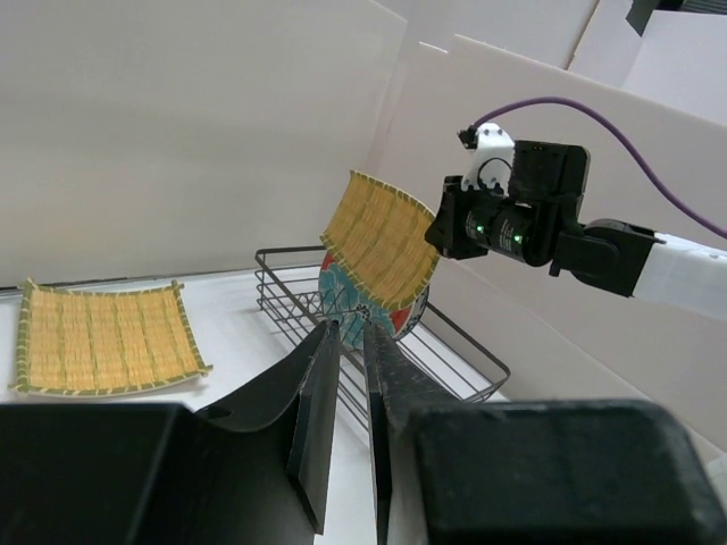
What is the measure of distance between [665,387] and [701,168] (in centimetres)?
34.1

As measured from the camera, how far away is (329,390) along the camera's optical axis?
134 mm

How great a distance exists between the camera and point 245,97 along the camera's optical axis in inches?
29.37

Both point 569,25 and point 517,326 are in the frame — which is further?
point 569,25

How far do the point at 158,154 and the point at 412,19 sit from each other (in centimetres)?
58.9

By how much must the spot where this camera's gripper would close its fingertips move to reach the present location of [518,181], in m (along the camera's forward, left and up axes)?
(0.286, -0.155, 0.113)

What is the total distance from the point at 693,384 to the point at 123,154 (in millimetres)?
935

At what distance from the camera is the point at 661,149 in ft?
2.12

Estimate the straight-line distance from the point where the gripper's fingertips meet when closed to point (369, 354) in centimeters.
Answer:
4.1

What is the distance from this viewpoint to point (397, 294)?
648 mm

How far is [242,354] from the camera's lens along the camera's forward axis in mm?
681

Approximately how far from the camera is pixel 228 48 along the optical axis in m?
0.69

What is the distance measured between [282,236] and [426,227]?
43.4 centimetres

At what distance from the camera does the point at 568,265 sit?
1.376 feet

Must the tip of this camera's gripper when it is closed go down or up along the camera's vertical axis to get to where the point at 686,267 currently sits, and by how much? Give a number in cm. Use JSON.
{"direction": "up", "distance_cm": 2.6}

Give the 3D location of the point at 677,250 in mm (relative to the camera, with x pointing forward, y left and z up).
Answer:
(380, -268, 25)

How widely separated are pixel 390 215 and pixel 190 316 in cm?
35.9

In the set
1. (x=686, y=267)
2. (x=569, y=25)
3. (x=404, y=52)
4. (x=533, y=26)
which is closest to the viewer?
(x=686, y=267)

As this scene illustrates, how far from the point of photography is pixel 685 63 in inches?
62.86

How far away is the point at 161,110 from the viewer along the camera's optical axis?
66.3 centimetres

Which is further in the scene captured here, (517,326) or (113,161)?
(517,326)

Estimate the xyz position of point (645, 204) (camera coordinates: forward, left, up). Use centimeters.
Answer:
(67.5, -42.8, 11.4)

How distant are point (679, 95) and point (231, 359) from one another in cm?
182.8

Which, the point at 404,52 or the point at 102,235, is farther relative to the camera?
the point at 404,52

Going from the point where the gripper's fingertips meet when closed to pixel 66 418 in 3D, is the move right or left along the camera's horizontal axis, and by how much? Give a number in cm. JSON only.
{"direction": "left", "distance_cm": 1.7}

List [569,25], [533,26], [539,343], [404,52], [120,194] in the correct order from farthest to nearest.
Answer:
[569,25]
[533,26]
[404,52]
[539,343]
[120,194]

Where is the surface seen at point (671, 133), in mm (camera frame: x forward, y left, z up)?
(635, -441, 211)
